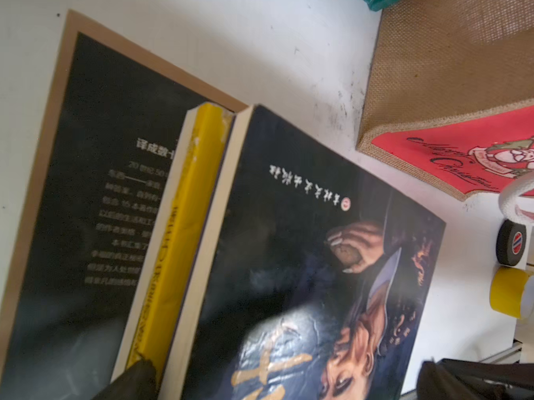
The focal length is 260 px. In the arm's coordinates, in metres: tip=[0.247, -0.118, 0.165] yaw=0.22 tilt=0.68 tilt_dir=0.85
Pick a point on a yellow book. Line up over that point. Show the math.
Yellow book: pixel (204, 139)
Spot straight below the gripper: (277, 365)
Error right in the image ≈ -0.020 m
Error up in the image ≈ 0.079 m
Image right, in the arm's axes = (cos(yaw), sin(yaw)) = (cos(0.22), sin(0.22)) = (0.976, 0.218)
Image up, in the arm's axes = (-sin(yaw), cos(yaw)) = (-0.218, 0.976)
Move = error right · image right + error up · image up = -0.020 · (0.976, 0.218) + 0.079 · (-0.218, 0.976) = (-0.037, 0.073) m
Target = tip + move = (0.247, -0.118) + (-0.037, 0.073) = (0.210, -0.045) m
Distance to move = √((-0.037)² + 0.073²) = 0.082 m
Lined up before moving (within 0.02 m)? 0.082 ≥ 0.02, so no
